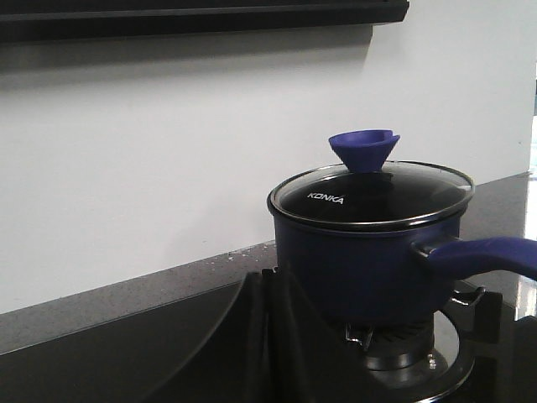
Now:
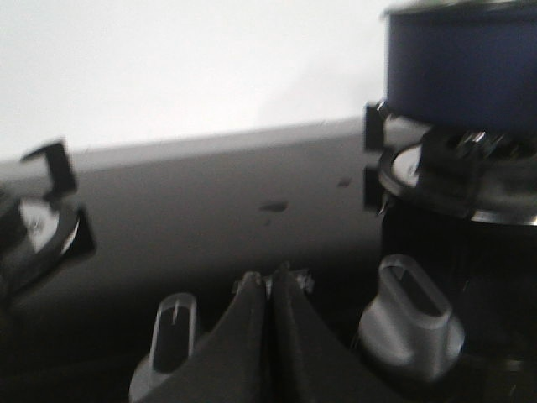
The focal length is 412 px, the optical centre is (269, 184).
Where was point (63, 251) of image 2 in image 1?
out of view
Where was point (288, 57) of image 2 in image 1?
[193, 203]
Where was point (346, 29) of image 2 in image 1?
[246, 174]
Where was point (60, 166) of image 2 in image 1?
out of view
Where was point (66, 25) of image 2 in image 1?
out of view
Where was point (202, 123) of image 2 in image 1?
[109, 277]
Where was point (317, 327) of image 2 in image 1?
on the gripper
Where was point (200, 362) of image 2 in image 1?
on the gripper
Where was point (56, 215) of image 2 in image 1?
out of view
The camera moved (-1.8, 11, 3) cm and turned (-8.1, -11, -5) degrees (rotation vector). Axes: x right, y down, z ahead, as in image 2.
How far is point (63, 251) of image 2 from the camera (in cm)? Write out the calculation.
Same point in image 1: out of view, so can't triangulate
Depth ~ 30.9 cm
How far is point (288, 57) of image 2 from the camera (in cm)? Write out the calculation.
Same point in image 1: (193, 203)
Lens distortion: small
With the camera's turn undone = (193, 203) rotated by (8.1, 11, 5) degrees = (274, 141)
Shift in y = 141 - 57 = 84 px
Pixels from centre = 141 - 184 = -43 px
Depth = (focal length * move down - pixels from centre * move ahead) / shift = (412 * 11 - (-43) * 3) / 84 = (4532 - (-129)) / 84 = 4661 / 84 = 55.5 cm
